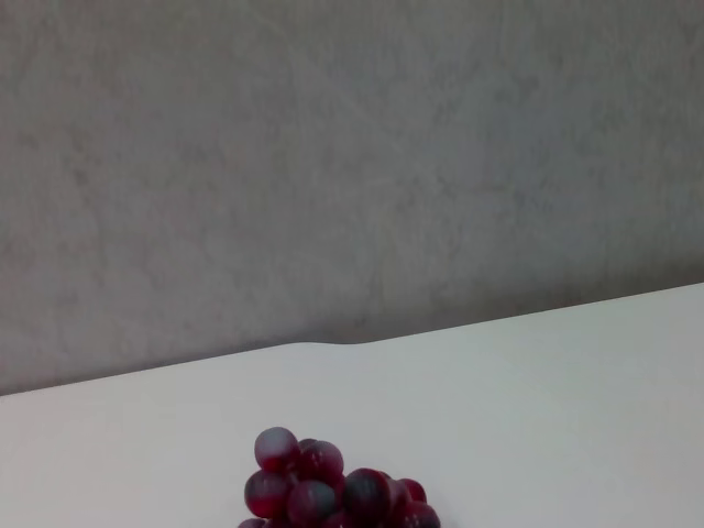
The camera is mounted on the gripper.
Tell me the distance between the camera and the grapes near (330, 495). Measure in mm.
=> 234 mm from the camera.
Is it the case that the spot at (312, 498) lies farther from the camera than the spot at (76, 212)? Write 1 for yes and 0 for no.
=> 0
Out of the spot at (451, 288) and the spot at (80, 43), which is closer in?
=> The nearer one is the spot at (80, 43).
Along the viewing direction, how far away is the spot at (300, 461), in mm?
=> It's roughly 254 mm from the lens.
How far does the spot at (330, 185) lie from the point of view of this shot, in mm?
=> That's 488 mm.
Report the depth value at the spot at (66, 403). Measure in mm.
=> Approximately 470 mm.
